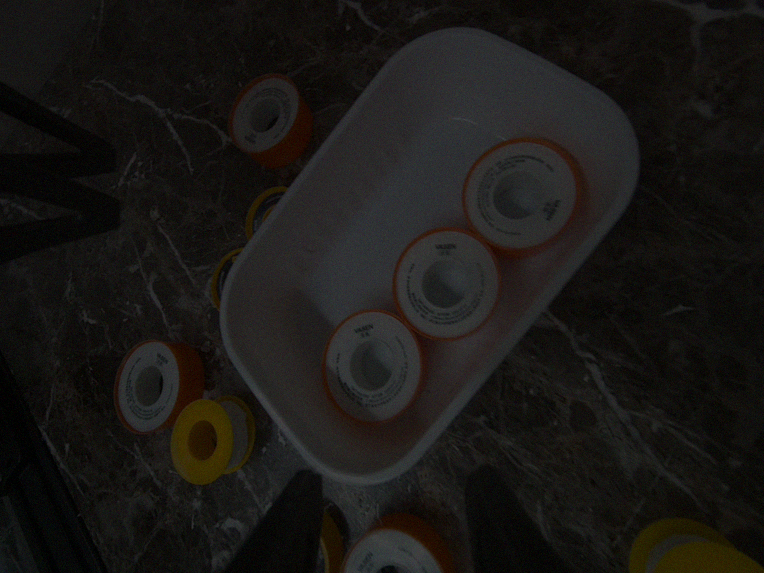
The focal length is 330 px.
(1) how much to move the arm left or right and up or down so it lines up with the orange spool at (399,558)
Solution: Right by 0.003 meters and down by 0.138 meters
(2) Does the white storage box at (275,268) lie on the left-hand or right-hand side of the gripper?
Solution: Left
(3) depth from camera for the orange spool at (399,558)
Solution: 0.204 meters
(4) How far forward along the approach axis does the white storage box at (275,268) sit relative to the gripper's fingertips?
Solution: 0.162 meters
